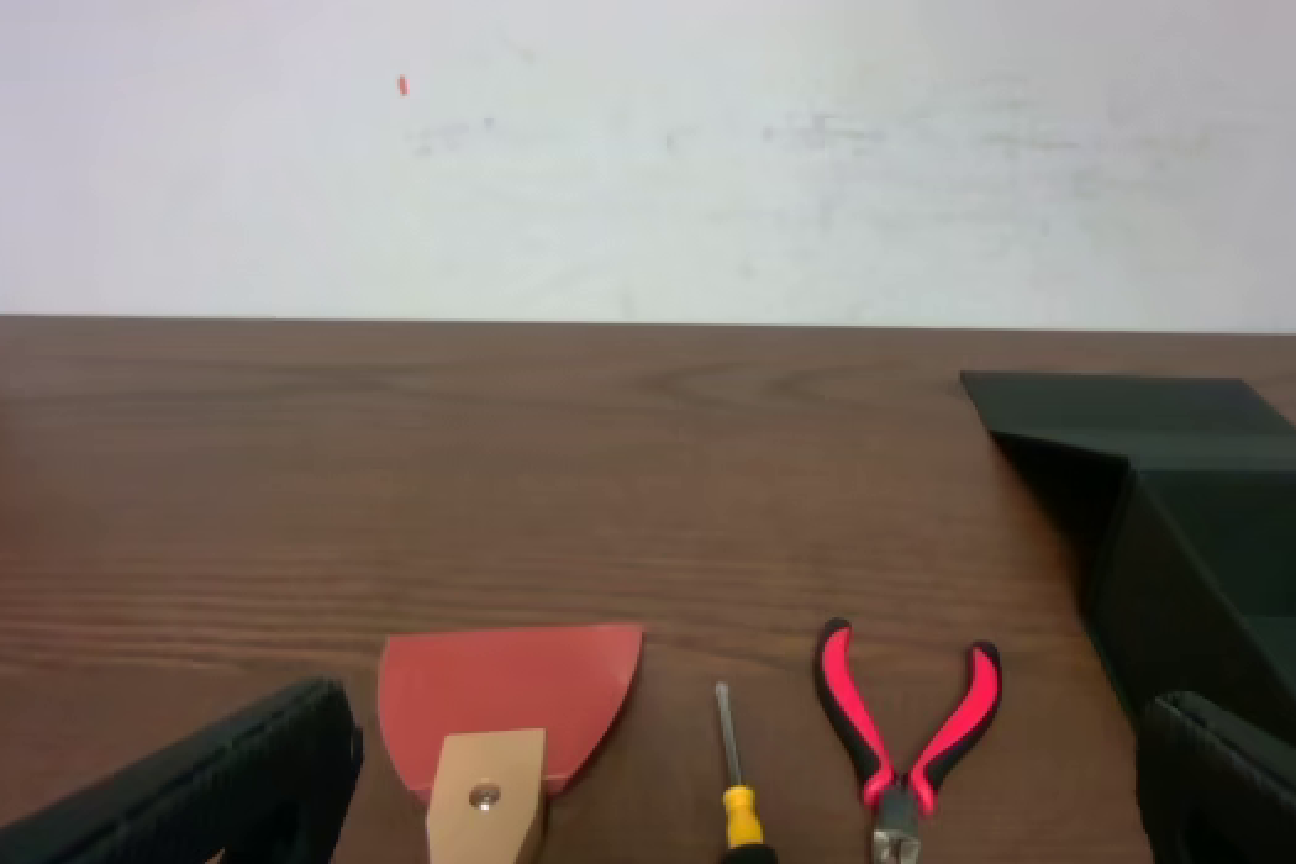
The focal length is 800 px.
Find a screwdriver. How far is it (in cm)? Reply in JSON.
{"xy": [749, 852], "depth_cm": 24.3}
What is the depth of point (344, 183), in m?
0.608
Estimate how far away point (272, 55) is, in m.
0.569
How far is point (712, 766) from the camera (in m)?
0.285
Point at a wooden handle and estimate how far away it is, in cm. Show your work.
Location: (485, 803)
Edges: (428, 808), (541, 808)
Span in pixels = 541 - 428 = 113 px
Actual span ~ 3.5 cm
Depth = focal length * actual span / span in pixels = 800 * 3.5 / 113 = 24.8 cm
